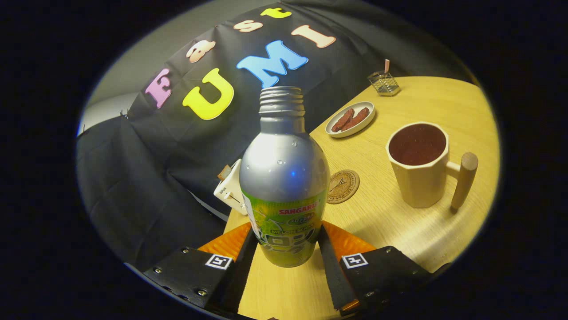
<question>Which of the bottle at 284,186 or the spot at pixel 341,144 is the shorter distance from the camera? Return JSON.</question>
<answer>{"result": "bottle at 284,186"}</answer>
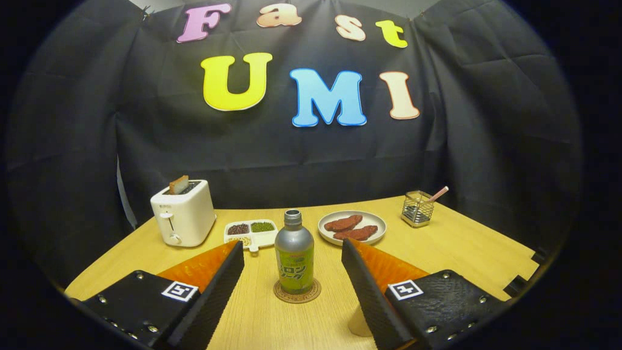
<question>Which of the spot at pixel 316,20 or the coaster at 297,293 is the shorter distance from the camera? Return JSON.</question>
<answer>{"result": "coaster at 297,293"}</answer>
